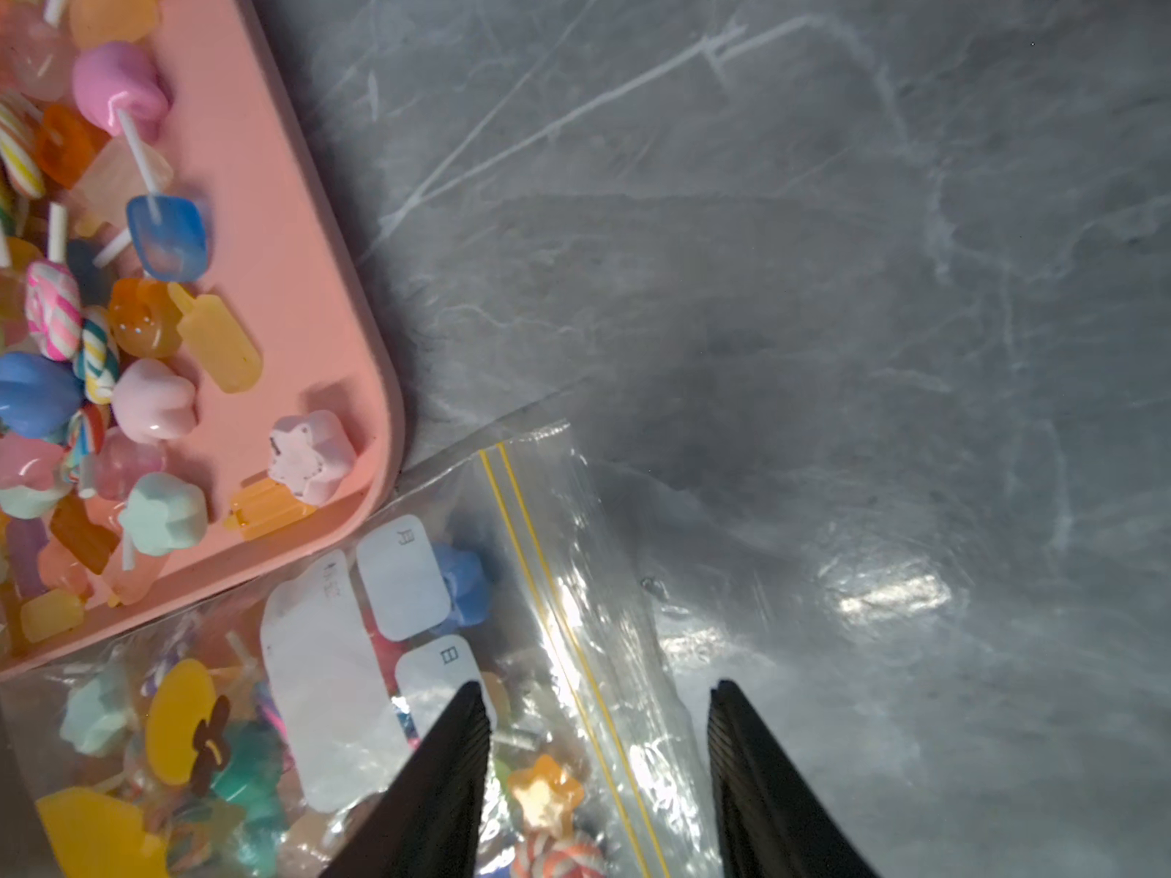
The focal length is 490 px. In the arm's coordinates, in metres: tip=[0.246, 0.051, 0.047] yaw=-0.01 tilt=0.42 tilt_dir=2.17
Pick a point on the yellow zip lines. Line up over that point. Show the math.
Yellow zip lines: at (553, 609)
Going straight down, the gripper lands at: (636, 612)
Error right in the picture ≈ -0.023 m
Error up in the picture ≈ -0.002 m
Picture right, in the arm's axes = (cos(yaw), sin(yaw)) = (cos(-0.01), sin(-0.01)) = (1.000, -0.010)
Picture up, in the arm's axes = (-sin(yaw), cos(yaw)) = (0.010, 1.000)
Move = error right · picture right + error up · picture up = -0.023 · (1.000, -0.010) + (-0.002) · (0.010, 1.000) = (-0.023, -0.002) m
Goal = tip + move = (0.246, 0.051) + (-0.023, -0.002) = (0.223, 0.049) m
Distance to move = √((-0.023)² + (-0.002)²) = 0.023 m
Lined up to begin with (within 0.02 m)? 0.023 ≥ 0.02, so no
